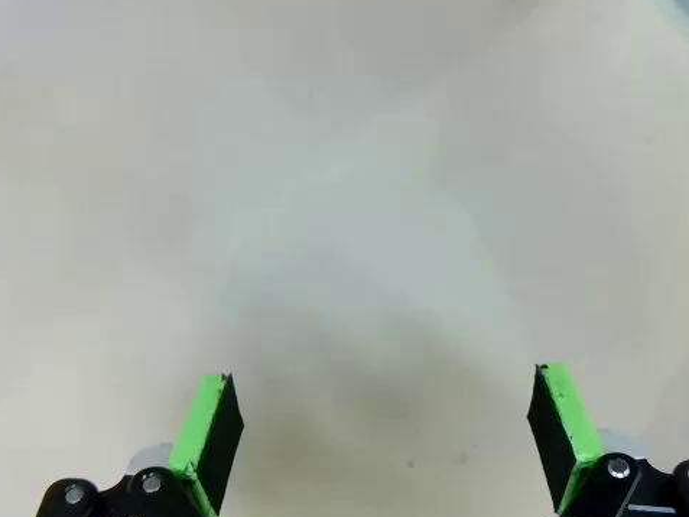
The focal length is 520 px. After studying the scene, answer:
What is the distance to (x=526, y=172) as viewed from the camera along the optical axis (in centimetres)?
26.3

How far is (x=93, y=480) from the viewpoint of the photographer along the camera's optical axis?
0.752 feet

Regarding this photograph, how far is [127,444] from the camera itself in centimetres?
23.3

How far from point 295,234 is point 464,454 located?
13.8 centimetres

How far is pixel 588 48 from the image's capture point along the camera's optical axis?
0.274 metres

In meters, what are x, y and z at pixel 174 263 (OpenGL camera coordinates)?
(-0.081, -0.003, -0.242)

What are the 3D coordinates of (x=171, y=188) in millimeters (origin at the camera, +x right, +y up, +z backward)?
(-84, 34, -245)

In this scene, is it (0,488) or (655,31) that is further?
(655,31)

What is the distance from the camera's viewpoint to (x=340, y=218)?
0.825 feet

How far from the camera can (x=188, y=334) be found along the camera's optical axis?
241 millimetres

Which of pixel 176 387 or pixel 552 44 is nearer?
pixel 176 387

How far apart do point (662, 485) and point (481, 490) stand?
7.12 inches

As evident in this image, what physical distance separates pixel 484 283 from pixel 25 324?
234 millimetres

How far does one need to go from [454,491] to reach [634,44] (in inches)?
11.29

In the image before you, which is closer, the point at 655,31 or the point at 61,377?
the point at 61,377

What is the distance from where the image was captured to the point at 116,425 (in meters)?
0.233

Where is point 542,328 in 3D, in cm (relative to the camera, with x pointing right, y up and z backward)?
(10.2, -3.7, -25.8)

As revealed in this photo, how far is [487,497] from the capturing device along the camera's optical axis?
24.8 centimetres

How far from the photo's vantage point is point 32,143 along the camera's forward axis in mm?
239

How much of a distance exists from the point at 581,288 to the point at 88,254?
0.254 metres

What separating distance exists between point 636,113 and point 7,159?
35.8 centimetres
